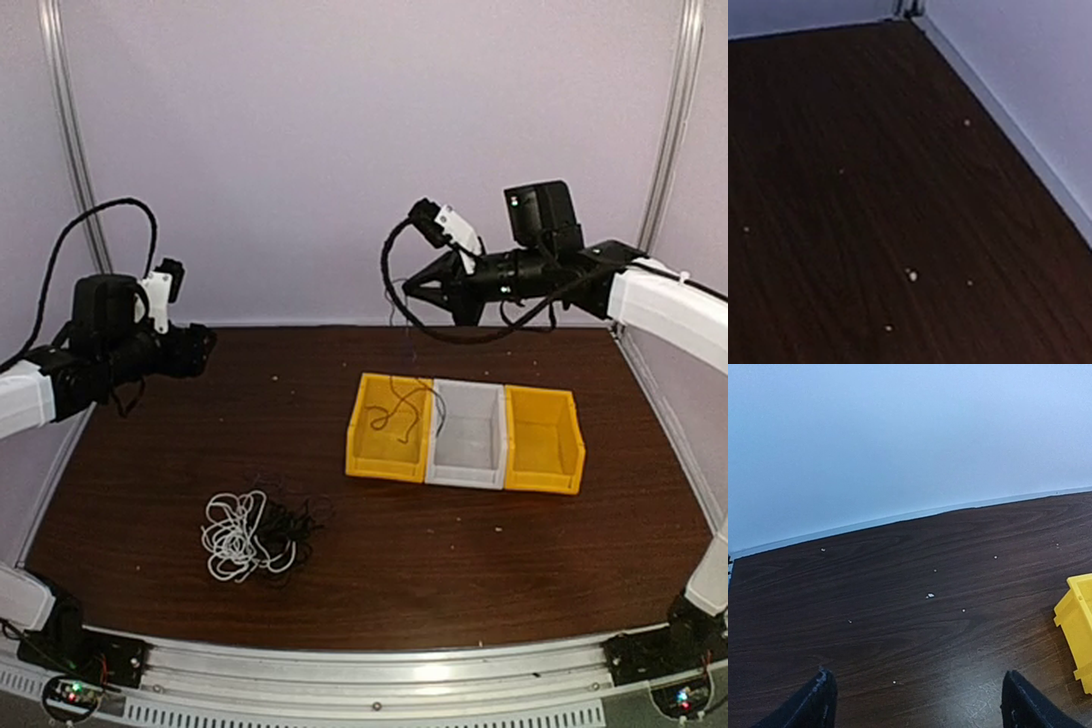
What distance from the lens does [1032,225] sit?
1.916ft

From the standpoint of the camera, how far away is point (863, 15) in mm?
838

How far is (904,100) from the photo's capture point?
26.78 inches

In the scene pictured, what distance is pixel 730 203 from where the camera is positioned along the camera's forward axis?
0.534m

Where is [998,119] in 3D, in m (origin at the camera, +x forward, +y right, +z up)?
(0.693, 0.097, 0.068)

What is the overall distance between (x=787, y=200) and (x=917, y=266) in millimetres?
127

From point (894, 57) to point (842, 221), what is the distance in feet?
0.866

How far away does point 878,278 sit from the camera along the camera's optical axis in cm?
50.9

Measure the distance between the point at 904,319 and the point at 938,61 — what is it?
1.180 feet

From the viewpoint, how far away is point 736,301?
467 mm

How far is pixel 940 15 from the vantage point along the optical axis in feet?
2.670

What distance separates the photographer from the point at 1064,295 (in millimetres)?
534

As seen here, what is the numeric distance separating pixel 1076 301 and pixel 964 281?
100 millimetres

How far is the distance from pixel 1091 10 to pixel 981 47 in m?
0.193

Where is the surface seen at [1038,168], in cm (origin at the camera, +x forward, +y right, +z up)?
(65.1, 13.2, 1.4)

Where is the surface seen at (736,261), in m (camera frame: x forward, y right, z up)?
(0.493, -0.137, -0.063)

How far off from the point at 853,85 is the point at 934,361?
1.080ft

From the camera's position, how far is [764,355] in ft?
1.444
